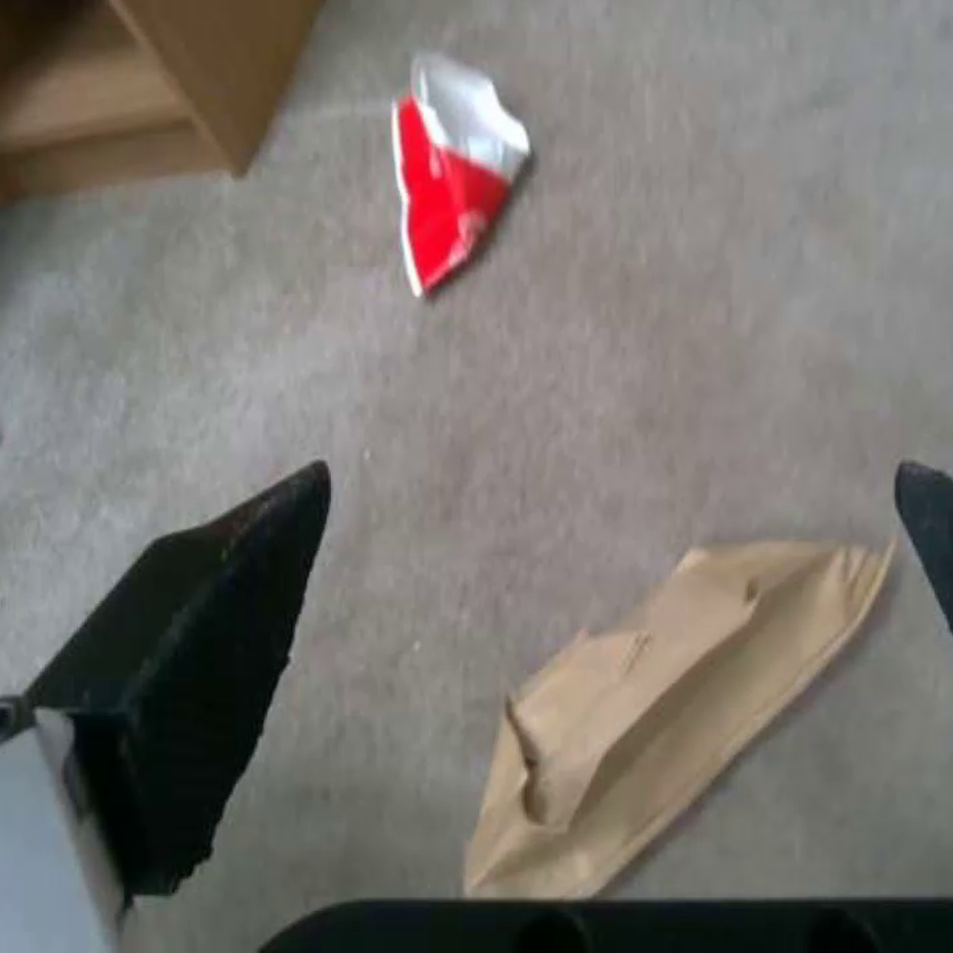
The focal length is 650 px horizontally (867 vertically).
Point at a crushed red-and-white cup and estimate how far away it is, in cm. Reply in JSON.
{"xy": [454, 184], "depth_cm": 47.8}
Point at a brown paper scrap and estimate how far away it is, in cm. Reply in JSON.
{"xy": [673, 700], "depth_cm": 29.2}
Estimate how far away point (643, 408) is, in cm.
38.5
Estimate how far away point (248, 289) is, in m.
0.56
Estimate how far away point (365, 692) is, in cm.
37.2
